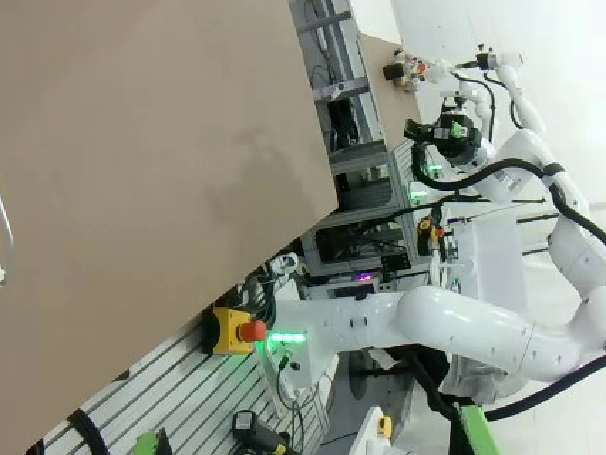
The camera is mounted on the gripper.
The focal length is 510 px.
Out of the point at (90, 218) and the point at (282, 97), which is closer in?
(A) the point at (282, 97)
(B) the point at (90, 218)
B
Depth reading at the point at (98, 22)?
(A) 55.7 cm
(B) 27.7 cm
(C) 6.8 cm
(D) 13.8 cm
A
The point at (313, 373) is how far from the point at (90, 218)?
(A) 45.8 cm
(B) 68.4 cm
B
Please report the distance between the lens and the point at (500, 246).
(A) 597.4 cm
(B) 304.2 cm
(C) 154.9 cm
B
